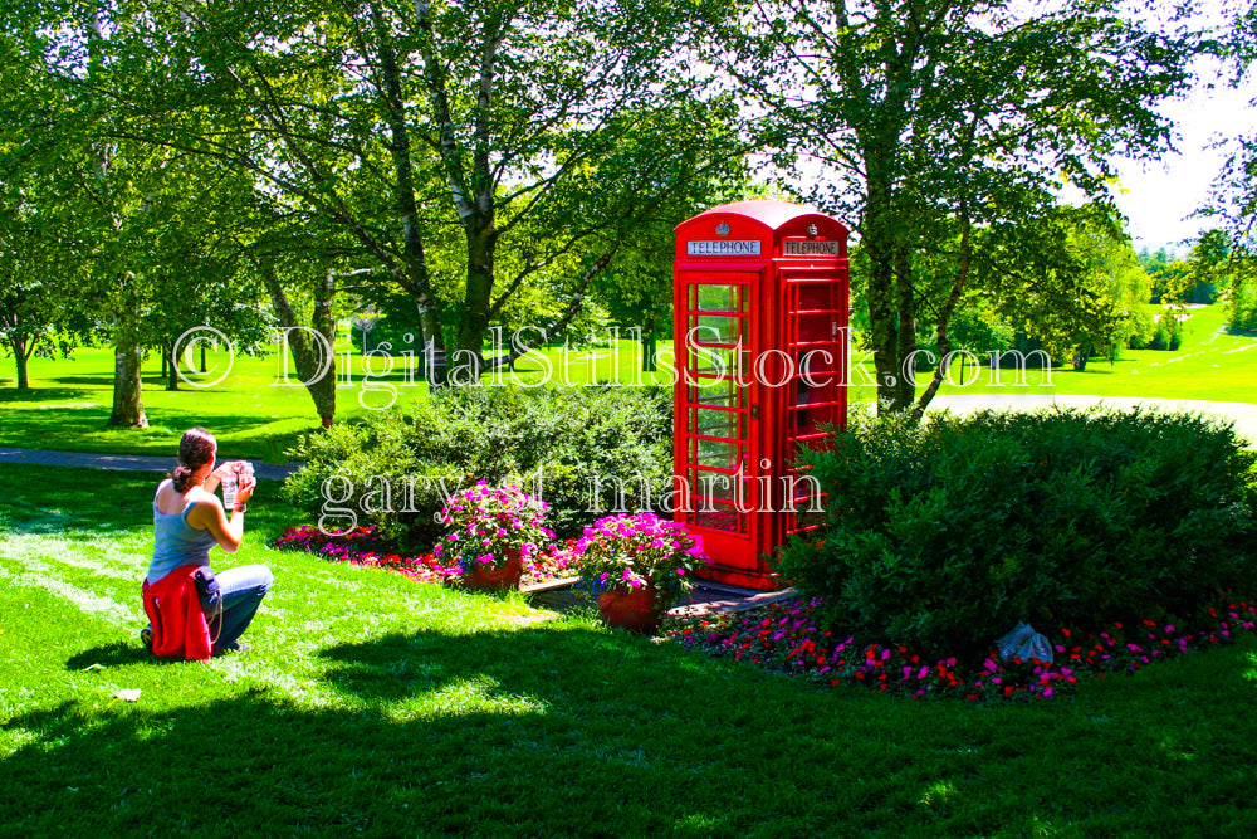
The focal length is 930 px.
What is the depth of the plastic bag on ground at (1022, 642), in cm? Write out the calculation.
Edge pixels: (997, 644), (1050, 644)
Physical size ≈ 35.1 cm
Size in pixels = 1050 - 997 = 53 px
Distance = focal length × physical size / size in pixels = 930 × 35.1 / 53 = 615.9 cm
